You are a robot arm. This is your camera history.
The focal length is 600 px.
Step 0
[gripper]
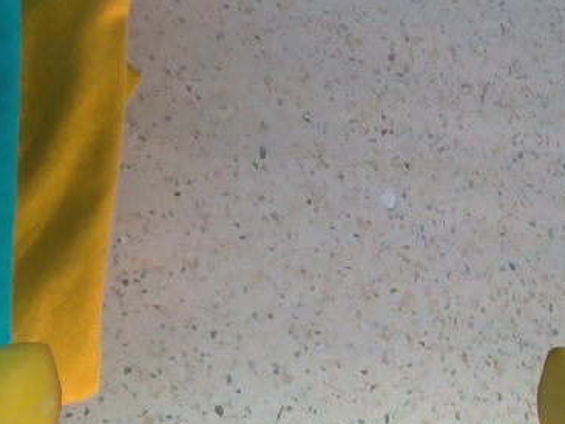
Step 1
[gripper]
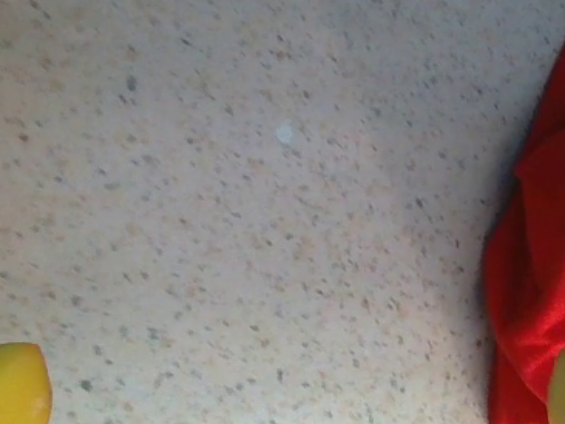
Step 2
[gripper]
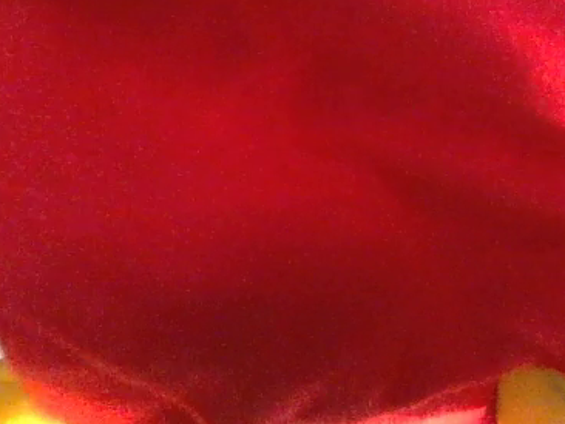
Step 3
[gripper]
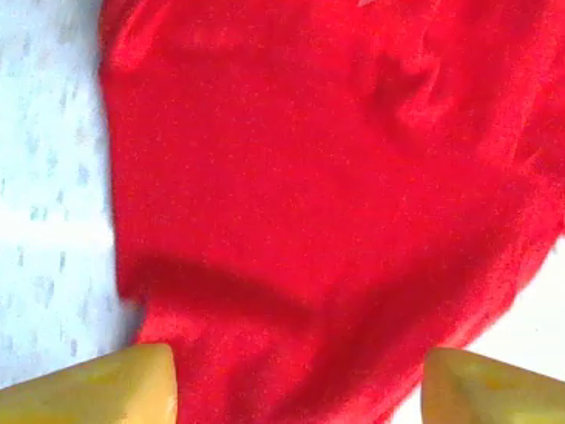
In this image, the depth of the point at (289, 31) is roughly 18 cm.
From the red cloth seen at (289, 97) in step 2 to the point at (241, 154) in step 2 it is 1 cm.
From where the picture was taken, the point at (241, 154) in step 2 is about 8 cm away.
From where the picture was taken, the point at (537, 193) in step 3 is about 24 cm away.
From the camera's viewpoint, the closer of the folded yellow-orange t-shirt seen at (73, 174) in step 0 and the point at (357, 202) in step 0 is the folded yellow-orange t-shirt seen at (73, 174) in step 0.
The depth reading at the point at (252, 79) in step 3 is 19 cm.
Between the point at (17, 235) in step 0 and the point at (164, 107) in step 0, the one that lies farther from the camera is the point at (164, 107) in step 0.
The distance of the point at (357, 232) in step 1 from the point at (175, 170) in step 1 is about 8 cm.
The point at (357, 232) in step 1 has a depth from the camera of 26 cm.
